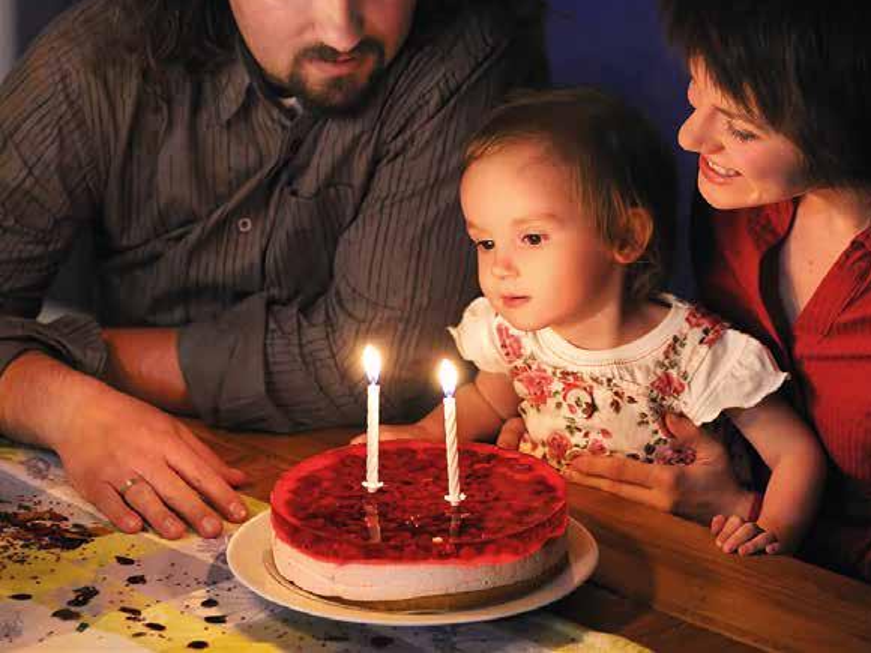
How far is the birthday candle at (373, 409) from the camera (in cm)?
148.2
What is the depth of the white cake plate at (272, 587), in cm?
141.3
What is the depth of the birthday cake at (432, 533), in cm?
141.4
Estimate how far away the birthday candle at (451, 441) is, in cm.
144.6
